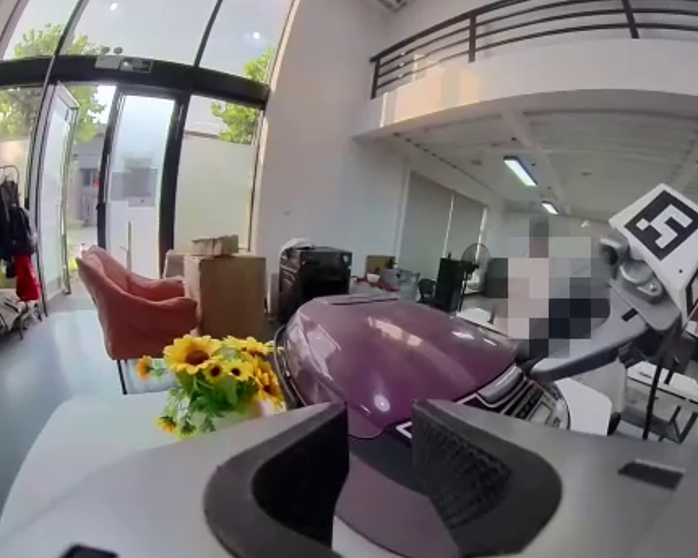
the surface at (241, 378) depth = 0.31 m
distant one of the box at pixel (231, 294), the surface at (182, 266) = the surface at (182, 266)
